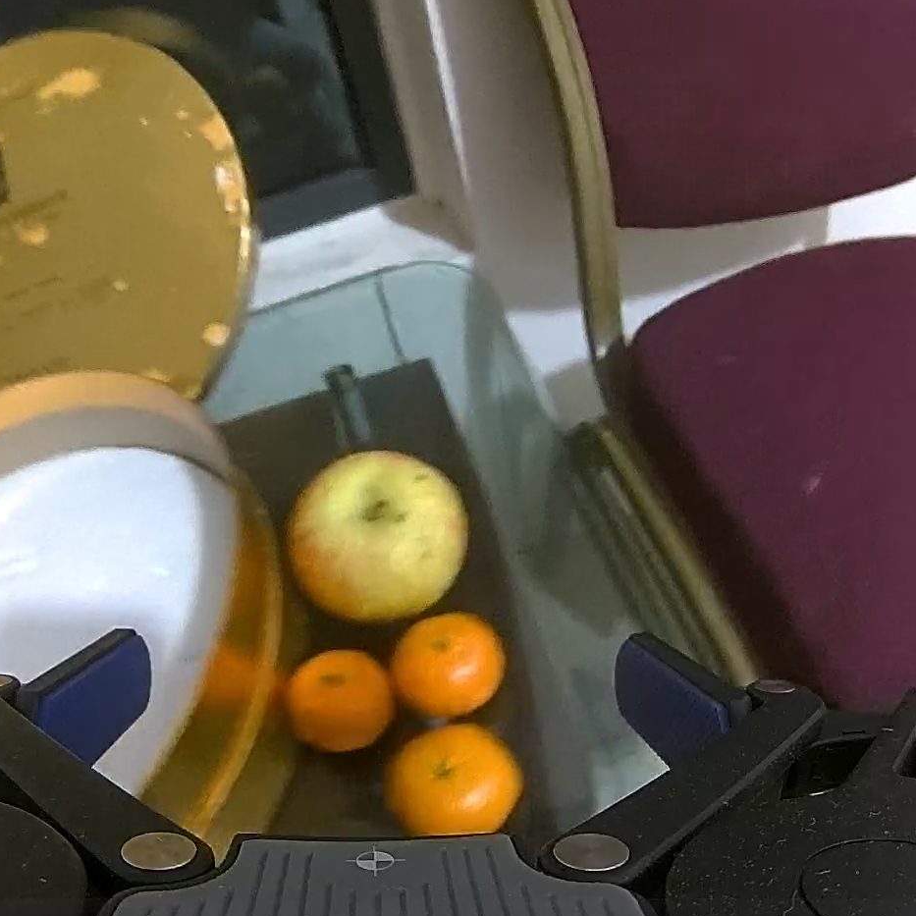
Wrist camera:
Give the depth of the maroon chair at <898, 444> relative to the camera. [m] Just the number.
0.338
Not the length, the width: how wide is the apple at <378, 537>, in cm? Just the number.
8.1
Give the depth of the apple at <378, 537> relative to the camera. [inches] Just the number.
12.2
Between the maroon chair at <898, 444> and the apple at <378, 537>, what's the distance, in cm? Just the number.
29.5
